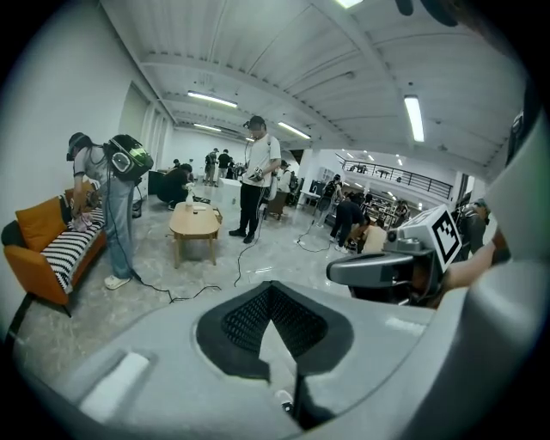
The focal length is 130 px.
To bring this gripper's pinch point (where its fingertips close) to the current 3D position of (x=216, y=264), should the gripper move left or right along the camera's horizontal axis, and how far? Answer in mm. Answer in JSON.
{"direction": "left", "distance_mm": 652}

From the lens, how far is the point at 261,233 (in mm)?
2437

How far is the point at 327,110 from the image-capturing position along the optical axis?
2.320 meters

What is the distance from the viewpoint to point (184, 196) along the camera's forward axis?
244.5cm

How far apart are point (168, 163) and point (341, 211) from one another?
6766 mm

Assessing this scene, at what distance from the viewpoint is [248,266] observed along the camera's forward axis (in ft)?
4.918

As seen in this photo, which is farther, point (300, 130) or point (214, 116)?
point (214, 116)

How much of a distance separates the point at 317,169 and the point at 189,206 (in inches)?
194.65

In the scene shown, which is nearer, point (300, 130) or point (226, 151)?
point (300, 130)

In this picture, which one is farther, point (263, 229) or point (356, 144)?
point (356, 144)

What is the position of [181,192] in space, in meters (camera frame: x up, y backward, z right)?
(0.518, -2.382, -1.890)

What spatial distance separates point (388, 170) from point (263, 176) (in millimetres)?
5058

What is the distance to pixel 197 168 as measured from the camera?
5.378 m

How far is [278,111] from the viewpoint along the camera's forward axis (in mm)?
3013

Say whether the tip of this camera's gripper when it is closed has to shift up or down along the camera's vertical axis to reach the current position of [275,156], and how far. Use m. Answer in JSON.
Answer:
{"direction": "up", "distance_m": 0.826}

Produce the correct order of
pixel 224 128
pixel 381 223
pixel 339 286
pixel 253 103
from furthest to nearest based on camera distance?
pixel 224 128, pixel 253 103, pixel 381 223, pixel 339 286

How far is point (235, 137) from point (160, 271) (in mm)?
6122

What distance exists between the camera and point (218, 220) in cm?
159.7

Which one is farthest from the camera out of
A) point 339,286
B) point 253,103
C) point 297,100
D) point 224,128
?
point 224,128

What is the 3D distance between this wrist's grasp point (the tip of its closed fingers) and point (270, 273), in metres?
1.504

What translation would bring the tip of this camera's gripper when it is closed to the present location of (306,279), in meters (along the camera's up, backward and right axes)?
(-0.729, -1.399, 0.423)

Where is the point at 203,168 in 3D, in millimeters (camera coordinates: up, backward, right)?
(2274, -5435, -3200)

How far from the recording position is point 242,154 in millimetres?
5646

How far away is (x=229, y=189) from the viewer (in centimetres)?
346.6

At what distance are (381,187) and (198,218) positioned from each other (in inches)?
224.84

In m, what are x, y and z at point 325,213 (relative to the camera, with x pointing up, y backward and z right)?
(0.117, -3.601, 1.544)

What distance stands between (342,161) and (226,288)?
20.760 ft
